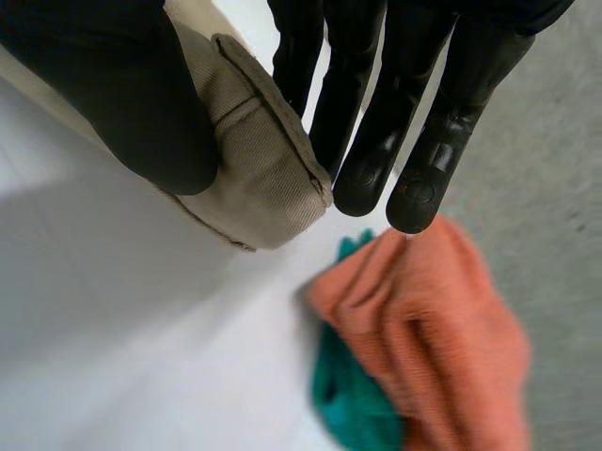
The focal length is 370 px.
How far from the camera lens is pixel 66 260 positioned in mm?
171

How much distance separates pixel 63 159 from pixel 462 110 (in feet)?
0.601

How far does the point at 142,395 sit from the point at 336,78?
0.551 feet

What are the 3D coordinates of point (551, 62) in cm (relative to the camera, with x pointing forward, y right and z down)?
(49.5, 34.3, -21.6)

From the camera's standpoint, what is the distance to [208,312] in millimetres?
221

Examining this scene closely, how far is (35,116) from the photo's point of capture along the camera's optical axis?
0.181m

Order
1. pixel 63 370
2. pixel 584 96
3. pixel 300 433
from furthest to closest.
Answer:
pixel 584 96, pixel 300 433, pixel 63 370

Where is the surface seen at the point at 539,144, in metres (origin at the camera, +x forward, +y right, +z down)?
(0.532, 0.350, -0.114)

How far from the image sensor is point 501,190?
573 mm

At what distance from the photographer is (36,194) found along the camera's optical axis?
6.70 inches

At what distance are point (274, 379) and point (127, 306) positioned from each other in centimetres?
10.8

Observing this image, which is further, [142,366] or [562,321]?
[562,321]

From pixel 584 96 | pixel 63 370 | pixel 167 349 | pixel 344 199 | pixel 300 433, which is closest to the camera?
pixel 344 199

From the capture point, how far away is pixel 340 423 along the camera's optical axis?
0.868 ft

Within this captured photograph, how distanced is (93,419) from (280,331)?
0.128 m

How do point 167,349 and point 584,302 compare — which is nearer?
point 167,349

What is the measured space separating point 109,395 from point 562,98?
0.613 m

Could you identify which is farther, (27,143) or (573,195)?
(573,195)

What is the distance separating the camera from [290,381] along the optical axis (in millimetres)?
251

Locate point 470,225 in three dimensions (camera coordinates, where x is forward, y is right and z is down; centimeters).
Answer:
(61.1, 28.6, 0.6)

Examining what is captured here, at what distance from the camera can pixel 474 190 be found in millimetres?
591

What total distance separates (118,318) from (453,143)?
168 millimetres

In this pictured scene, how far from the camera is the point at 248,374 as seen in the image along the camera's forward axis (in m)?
0.227
